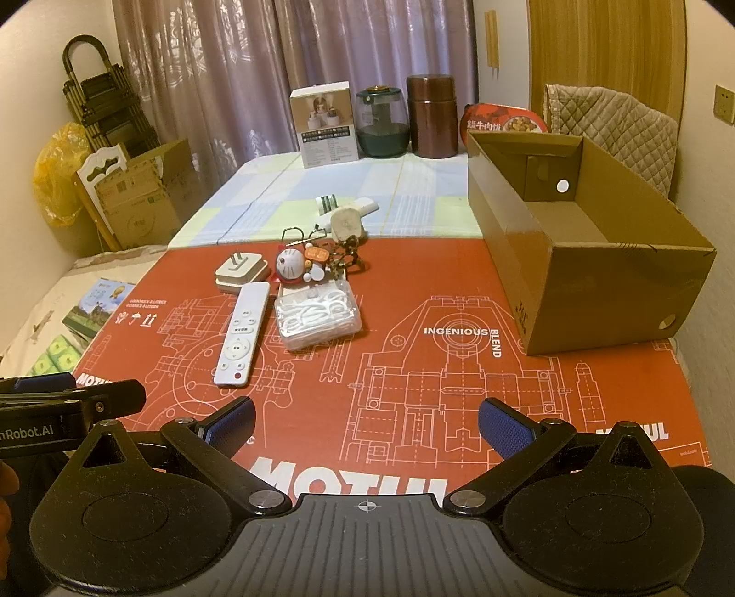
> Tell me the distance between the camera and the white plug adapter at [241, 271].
About 44.1 cm
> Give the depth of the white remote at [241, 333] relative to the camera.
About 37.3 cm
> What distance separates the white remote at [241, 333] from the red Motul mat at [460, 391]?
About 24.2 cm
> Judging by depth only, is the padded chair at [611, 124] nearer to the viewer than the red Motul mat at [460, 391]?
No
